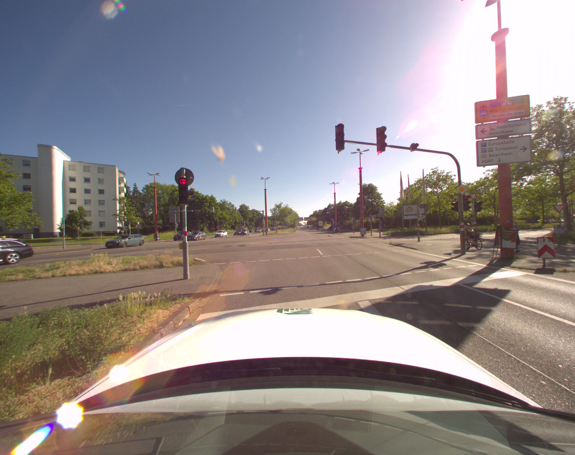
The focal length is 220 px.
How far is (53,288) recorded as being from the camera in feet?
20.3

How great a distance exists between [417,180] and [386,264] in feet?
119

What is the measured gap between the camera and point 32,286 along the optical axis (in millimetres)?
6550

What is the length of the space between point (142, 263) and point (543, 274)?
47.0 ft

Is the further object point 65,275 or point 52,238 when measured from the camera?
point 52,238

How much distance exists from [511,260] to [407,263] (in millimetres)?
4454

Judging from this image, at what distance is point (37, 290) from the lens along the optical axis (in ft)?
19.9

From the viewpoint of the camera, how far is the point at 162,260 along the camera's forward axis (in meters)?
9.75

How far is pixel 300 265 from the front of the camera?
29.5 ft

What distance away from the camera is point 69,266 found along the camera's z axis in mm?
9071

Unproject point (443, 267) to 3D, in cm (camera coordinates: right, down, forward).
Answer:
(554, 150, 784)

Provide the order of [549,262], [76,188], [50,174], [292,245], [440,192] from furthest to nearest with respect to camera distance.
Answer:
[76,188]
[50,174]
[440,192]
[292,245]
[549,262]

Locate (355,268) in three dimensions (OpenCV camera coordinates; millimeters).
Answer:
(2381, 1555, 8028)

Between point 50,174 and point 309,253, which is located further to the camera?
point 50,174

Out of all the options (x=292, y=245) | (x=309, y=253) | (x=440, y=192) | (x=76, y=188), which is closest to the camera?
(x=309, y=253)

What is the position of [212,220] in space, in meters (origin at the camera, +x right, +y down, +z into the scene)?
(-26.87, -2.05, 73.55)

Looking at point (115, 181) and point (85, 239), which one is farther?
point (115, 181)

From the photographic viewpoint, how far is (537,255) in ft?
25.7

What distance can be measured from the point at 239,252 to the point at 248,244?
7.23 metres

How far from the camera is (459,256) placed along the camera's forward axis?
35.8 feet

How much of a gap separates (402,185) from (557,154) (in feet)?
52.1

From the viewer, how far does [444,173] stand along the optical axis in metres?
35.7

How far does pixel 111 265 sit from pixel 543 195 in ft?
129
